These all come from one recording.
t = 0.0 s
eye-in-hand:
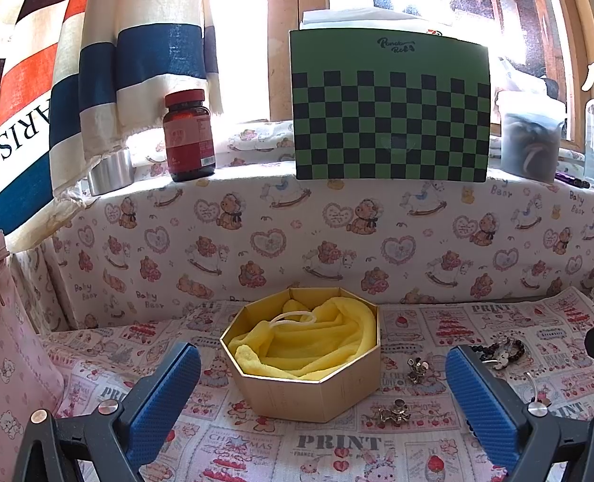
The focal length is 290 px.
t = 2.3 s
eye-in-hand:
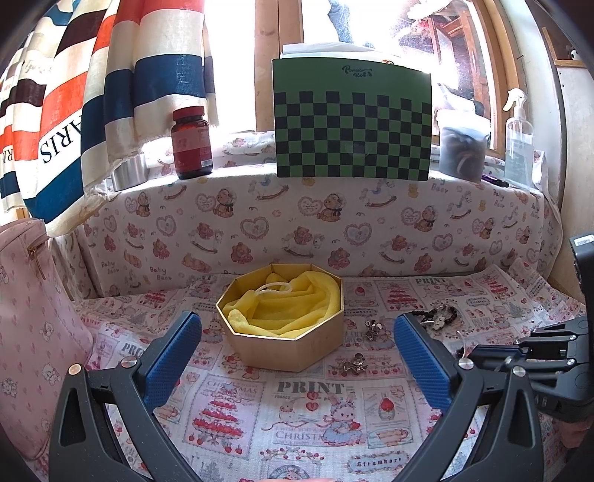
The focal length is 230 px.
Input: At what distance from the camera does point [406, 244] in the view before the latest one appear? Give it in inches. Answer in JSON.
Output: {"answer_in": 11.2}
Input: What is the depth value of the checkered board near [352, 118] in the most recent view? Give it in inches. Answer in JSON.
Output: {"answer_in": 7.9}
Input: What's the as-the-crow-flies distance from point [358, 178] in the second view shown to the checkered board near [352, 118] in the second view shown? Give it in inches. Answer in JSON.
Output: {"answer_in": 2.9}
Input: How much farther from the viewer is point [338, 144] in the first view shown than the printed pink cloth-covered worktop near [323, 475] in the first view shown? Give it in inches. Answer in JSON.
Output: {"answer_in": 4.1}
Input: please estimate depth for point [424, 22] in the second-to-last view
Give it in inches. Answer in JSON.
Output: {"answer_in": 8.0}
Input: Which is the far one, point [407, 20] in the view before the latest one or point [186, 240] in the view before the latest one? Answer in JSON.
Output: {"answer": "point [186, 240] in the view before the latest one"}
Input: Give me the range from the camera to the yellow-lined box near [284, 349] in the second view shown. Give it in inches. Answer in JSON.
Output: {"answer_in": 6.4}
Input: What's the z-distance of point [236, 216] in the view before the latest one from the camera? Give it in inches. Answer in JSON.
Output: {"answer_in": 11.4}
